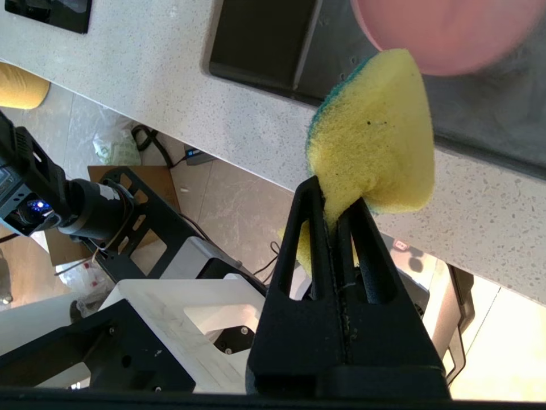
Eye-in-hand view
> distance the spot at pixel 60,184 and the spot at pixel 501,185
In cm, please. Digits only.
52.3
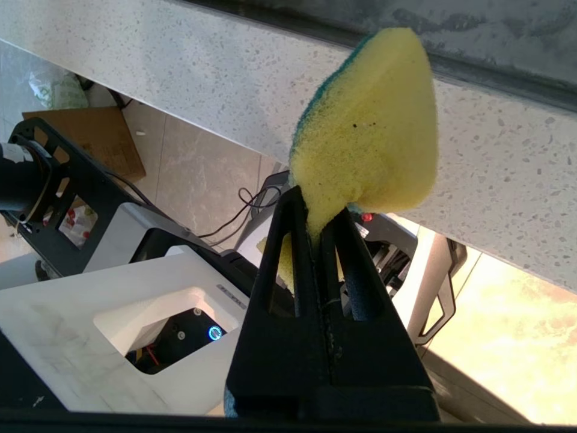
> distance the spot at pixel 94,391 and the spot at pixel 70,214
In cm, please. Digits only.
35.7
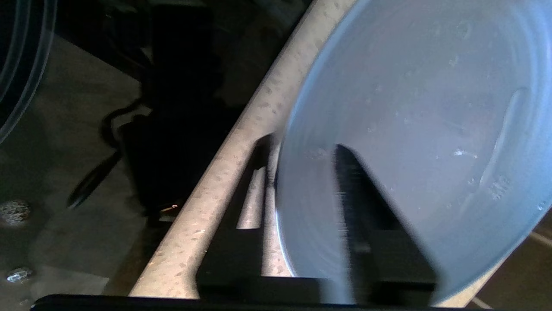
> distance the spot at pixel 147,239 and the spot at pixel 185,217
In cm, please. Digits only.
2.0
